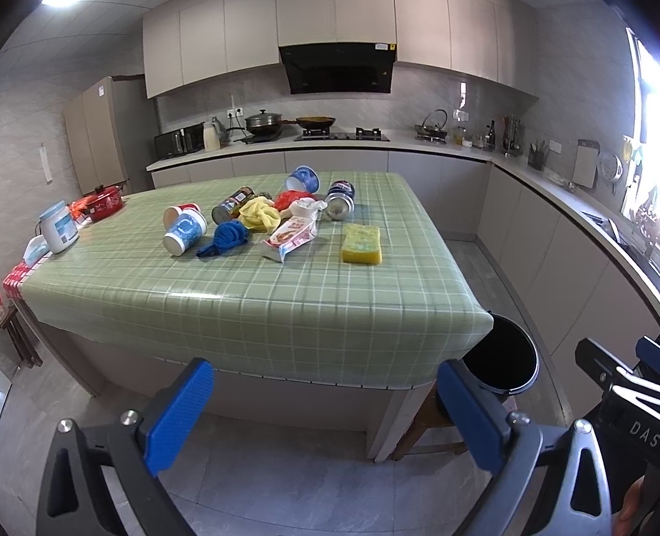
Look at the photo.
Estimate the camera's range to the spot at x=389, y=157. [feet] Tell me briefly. It's 6.0 ft away.
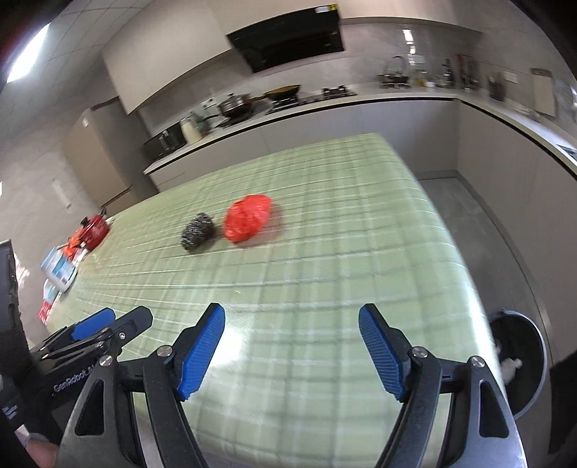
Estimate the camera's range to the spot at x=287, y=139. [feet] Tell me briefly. It's 5.2 ft away.
